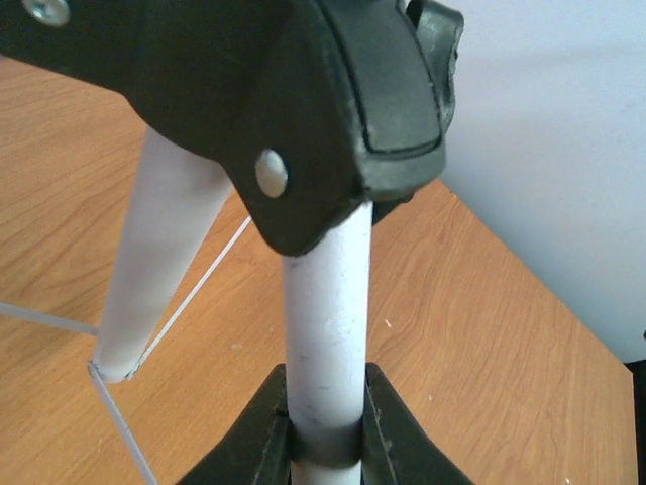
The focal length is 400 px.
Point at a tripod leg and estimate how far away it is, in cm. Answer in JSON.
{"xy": [326, 280], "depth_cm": 6.1}
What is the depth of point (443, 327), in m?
0.377
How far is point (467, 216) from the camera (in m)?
0.500
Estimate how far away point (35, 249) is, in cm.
23.4
